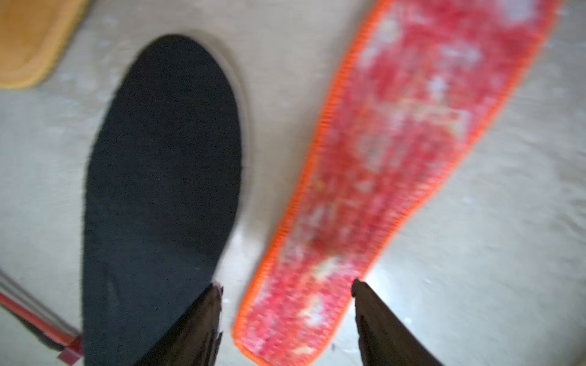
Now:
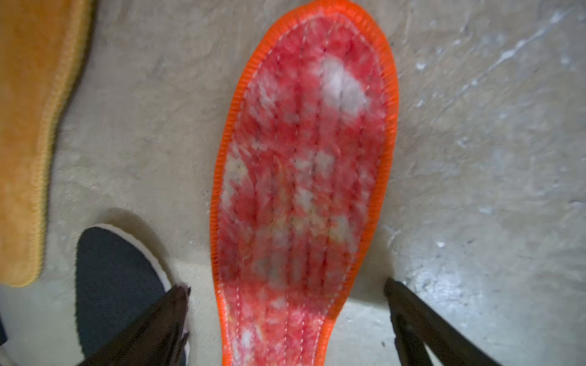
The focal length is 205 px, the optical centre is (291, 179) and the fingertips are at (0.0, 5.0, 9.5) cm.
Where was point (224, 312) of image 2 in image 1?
[306, 180]
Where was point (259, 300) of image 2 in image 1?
[346, 178]
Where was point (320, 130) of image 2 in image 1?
[480, 26]
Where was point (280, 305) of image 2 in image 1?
[365, 189]
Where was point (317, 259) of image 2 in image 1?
[424, 149]
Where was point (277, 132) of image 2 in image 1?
[441, 12]
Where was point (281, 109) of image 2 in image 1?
out of view
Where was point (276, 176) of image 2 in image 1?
[421, 55]
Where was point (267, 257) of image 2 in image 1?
[377, 136]
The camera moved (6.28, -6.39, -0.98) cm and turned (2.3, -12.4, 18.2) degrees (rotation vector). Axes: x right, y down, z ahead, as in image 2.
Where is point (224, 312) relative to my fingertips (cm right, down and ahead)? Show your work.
Same point in image 1: (306, 180)
Lens distortion: small
Without the rotation = (306, 180) rotated by (-2.3, 12.4, -18.2) degrees = (352, 176)
Shift in y = 176 - 312 = -136 px
Pixels from centre = 176 - 179 = -3 px
Depth = (focal length * move down - pixels from centre * move ahead) / shift = (205 * (-6.39) - (-3) * (-0.98)) / (-136) = (-1309.95 - 2.94) / (-136) = -1312.89 / (-136) = 9.7 cm
Right of the camera ≈ -3.1 cm
Down from the camera ≈ 5.9 cm
Offset = (right, down, depth) - fingertips = (-3.1, 5.9, 9.7) - (0.0, 5.0, 9.5) = (-3.1, 0.9, 0.2) cm
Between the fingers? maybe
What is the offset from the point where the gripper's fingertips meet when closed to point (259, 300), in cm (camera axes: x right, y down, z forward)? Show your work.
Same point in image 1: (346, 178)
Lens distortion: small
Without the rotation = (346, 178) rotated by (-2.3, 12.4, -18.2) degrees = (394, 160)
Shift in y = 160 - 300 = -140 px
Pixels from centre = 160 - 179 = -19 px
Depth = (focal length * move down - pixels from centre * move ahead) / shift = (205 * (-6.39) - (-19) * (-0.98)) / (-140) = (-1309.95 - 18.62) / (-140) = -1328.57 / (-140) = 9.5 cm
Right of the camera ≈ -1.5 cm
Down from the camera ≈ 5.2 cm
Offset = (right, down, depth) - fingertips = (-1.5, 5.2, 9.5) - (0.0, 5.0, 9.5) = (-1.5, 0.2, 0.0) cm
Between the fingers? yes
